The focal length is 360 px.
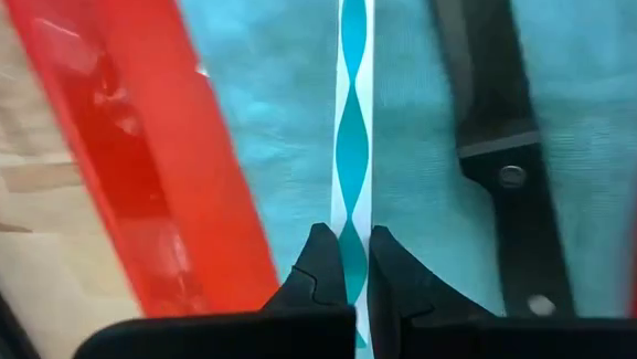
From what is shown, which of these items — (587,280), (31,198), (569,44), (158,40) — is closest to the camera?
(569,44)

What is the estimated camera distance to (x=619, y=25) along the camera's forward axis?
8.3 centimetres

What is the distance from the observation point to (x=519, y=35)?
90mm

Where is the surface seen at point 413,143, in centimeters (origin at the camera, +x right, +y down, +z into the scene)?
(3.0, -1.2, 11.3)

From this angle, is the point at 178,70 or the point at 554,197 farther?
the point at 178,70

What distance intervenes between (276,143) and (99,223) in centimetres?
13.4

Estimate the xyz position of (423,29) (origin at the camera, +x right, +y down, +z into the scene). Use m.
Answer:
(0.029, -0.042, 0.099)

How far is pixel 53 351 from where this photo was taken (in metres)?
0.294

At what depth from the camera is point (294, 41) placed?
110mm

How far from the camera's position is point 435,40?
0.099 meters

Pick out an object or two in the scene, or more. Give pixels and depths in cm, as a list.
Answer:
- teal napkin (273, 115): 12.3 cm
- black-handled knife (492, 127): 9.8 cm

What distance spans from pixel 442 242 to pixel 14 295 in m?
0.320

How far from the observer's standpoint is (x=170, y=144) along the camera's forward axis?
15.4 cm

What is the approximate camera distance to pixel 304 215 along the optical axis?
0.449ft

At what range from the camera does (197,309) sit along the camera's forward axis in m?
0.187

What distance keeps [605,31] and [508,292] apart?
0.080 metres

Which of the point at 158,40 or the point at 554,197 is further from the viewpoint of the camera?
the point at 158,40

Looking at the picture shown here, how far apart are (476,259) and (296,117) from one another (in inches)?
3.06
